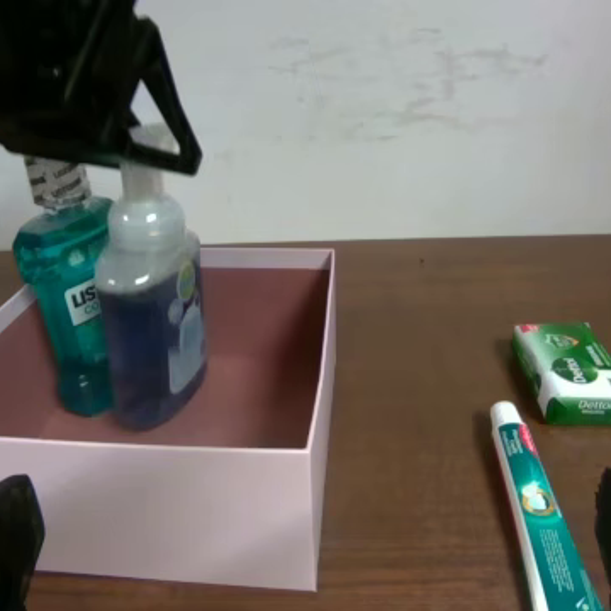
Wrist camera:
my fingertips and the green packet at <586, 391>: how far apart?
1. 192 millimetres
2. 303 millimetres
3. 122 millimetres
2.
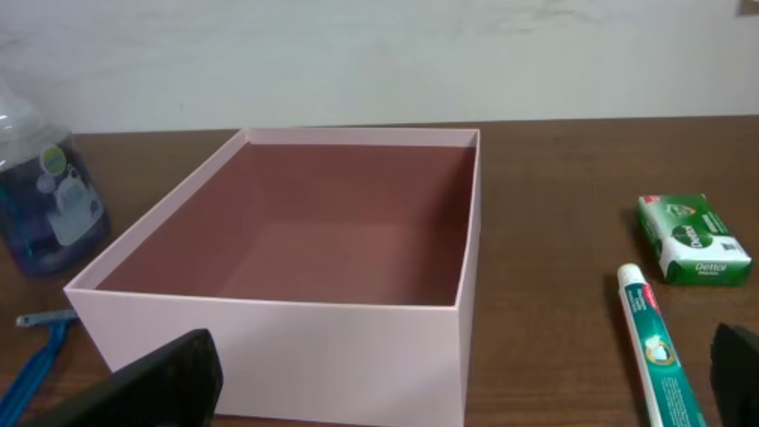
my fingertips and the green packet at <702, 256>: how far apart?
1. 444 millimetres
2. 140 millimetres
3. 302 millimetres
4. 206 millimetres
3.
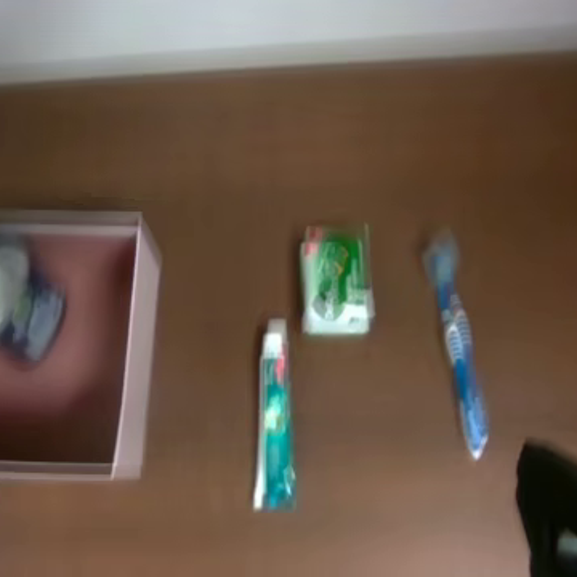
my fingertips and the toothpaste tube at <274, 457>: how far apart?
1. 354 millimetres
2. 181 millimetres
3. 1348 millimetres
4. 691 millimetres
1.
